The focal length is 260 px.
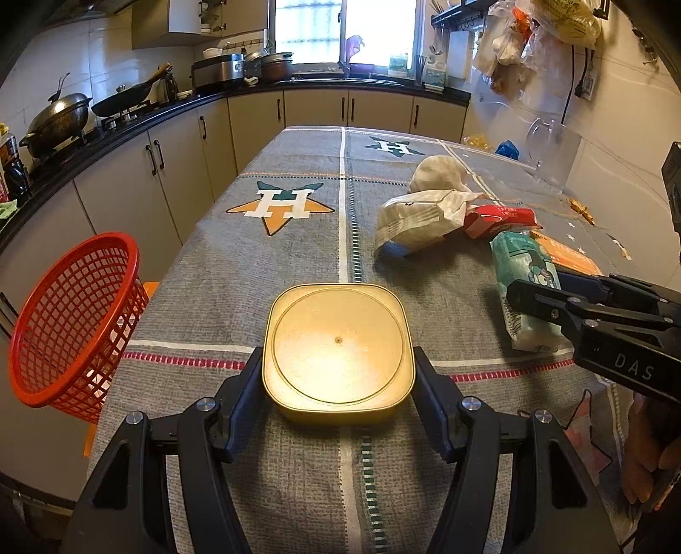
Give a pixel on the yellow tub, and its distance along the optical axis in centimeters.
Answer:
(339, 347), 10.5 centimeters

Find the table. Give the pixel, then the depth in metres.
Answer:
(213, 264), 0.179 metres

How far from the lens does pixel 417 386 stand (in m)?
0.10

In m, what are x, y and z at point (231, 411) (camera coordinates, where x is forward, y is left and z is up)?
(0.072, 0.035, -0.041)

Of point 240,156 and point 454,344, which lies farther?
point 240,156

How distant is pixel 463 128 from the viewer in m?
1.23

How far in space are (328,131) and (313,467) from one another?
0.53 m

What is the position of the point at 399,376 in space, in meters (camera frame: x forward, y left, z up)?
(0.097, -0.024, -0.037)

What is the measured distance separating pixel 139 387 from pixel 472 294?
0.23 metres

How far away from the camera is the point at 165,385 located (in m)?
0.11

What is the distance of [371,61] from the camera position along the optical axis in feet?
4.55

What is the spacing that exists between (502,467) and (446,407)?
75 mm

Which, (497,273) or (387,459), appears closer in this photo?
(387,459)

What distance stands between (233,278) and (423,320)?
0.13 meters

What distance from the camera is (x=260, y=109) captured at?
4.049ft

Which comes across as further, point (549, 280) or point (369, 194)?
point (369, 194)

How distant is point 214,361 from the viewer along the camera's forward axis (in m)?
0.13

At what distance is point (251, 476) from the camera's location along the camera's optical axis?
87 mm

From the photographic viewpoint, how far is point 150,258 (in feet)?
2.68
